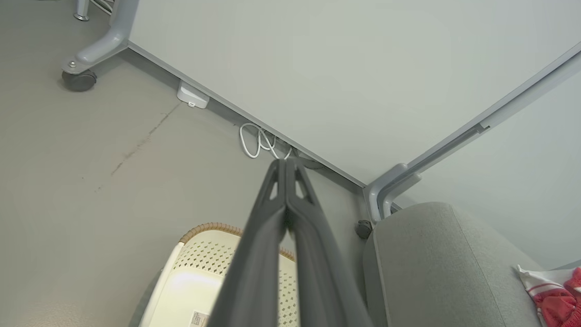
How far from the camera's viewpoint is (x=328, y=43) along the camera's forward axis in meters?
0.64

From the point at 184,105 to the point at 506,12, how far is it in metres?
0.89

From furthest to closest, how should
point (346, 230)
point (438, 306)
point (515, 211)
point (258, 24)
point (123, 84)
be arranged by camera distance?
1. point (515, 211)
2. point (346, 230)
3. point (123, 84)
4. point (258, 24)
5. point (438, 306)

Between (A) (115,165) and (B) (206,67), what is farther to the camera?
(B) (206,67)

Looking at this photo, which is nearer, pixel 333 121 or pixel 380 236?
pixel 380 236

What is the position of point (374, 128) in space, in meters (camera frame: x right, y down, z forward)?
(0.271, -0.113, 0.807)

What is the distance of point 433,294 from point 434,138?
1.599 ft

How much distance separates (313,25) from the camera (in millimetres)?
613

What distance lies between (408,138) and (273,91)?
465mm

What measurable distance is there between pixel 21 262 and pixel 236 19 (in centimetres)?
64.1

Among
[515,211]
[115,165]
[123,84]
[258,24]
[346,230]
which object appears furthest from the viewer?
[515,211]

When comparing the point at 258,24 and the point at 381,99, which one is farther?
the point at 381,99

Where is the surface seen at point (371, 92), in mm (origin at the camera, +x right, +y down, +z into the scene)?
(237, -209, 722)

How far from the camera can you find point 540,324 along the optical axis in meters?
0.44

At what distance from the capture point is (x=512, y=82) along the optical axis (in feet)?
2.17

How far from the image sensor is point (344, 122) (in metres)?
0.80

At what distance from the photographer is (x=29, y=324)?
13.70 inches

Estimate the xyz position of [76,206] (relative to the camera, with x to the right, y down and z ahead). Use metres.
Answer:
(-0.399, 0.081, 0.464)

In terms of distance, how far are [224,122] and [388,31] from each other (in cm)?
55.6

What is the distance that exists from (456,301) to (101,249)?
0.66 m

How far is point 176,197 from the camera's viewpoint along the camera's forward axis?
1.944 feet

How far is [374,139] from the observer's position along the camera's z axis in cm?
83.6

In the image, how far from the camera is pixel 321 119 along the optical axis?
80.1 cm
